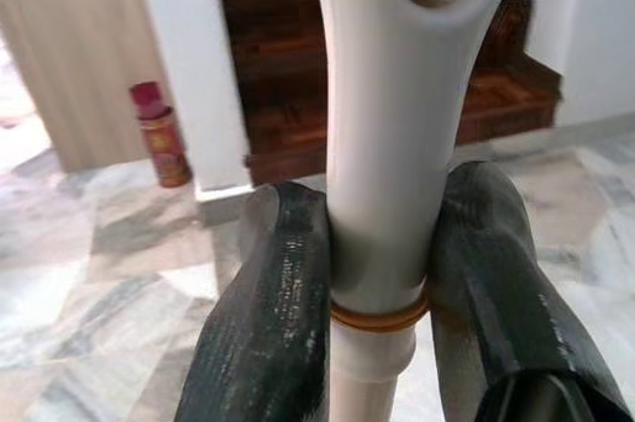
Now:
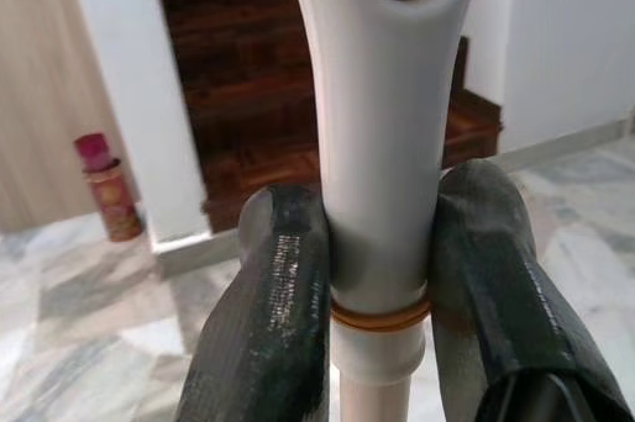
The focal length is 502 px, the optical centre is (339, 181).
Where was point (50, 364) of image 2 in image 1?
[97, 295]
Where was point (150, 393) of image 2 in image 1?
[181, 331]
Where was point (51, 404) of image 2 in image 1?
[96, 330]
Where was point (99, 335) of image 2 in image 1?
[143, 272]
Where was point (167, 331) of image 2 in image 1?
[204, 275]
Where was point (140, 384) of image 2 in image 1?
[174, 322]
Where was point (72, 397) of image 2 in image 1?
[114, 327]
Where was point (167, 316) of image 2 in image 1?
[205, 261]
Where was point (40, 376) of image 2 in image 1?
[88, 305]
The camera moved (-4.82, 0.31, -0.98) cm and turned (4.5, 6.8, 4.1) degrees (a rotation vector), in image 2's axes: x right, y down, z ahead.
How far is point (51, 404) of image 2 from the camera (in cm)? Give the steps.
Match in image 1: (96, 330)
Lens distortion: small
Corrected for the turn = (96, 330) rotated by (-4.5, -6.8, -4.1) degrees = (23, 407)
Shift in x = 23 − 51 = -28 px
Pixels from centre = 23 − 339 = -316 px
Depth = (focal length × move right − pixels from centre × move ahead) / shift = (502 × (-4.82) − (-316) × (-0.98)) / (-28) = (-2419.64 − 309.68) / (-28) = -2729.32 / (-28) = 97.5 cm
